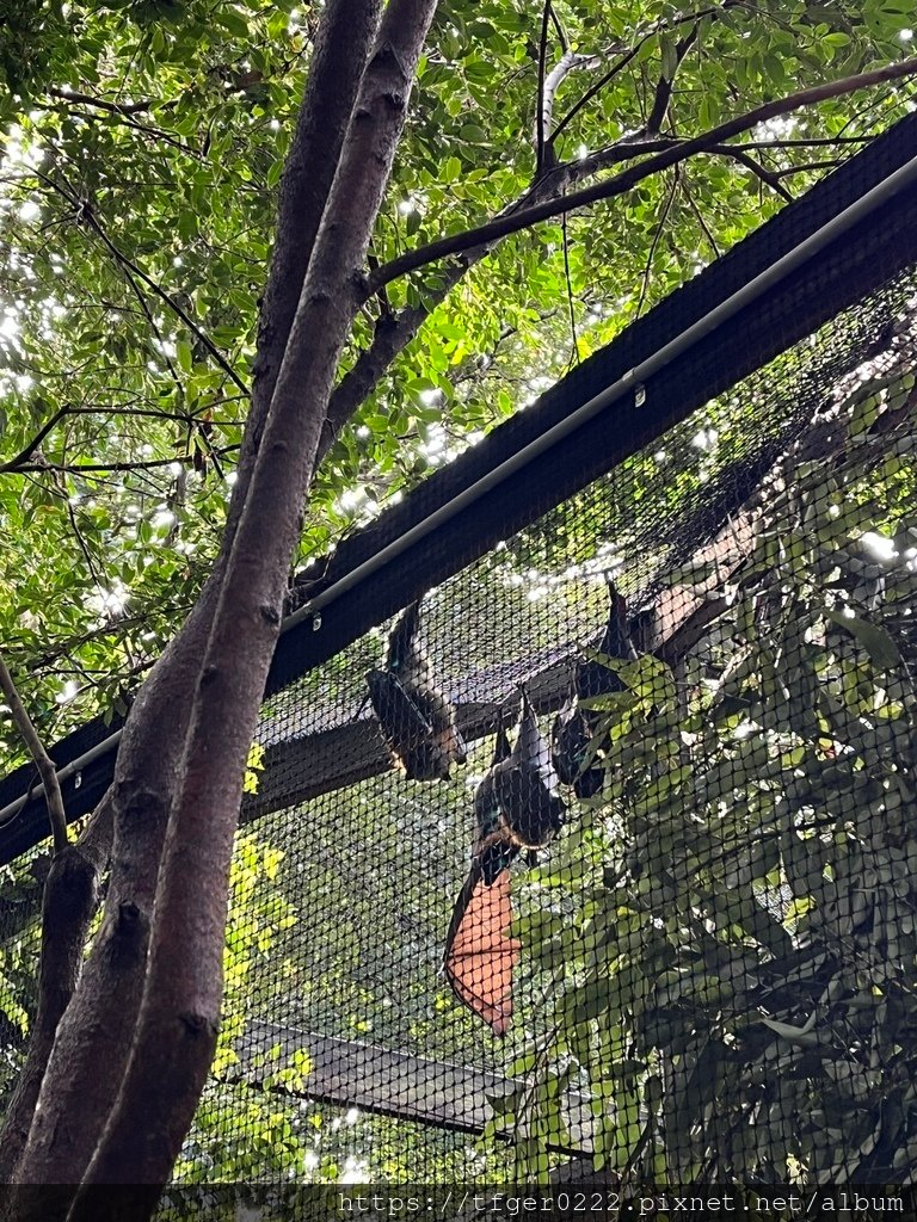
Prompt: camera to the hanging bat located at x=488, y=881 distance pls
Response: 249.0 cm

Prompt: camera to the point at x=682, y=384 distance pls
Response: 239.1 cm

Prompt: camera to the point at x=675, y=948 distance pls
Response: 216.6 cm

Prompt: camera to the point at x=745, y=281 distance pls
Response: 232.5 cm

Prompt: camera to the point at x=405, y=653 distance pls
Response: 271.6 cm

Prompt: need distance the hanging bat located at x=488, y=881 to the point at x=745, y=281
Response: 84.9 cm

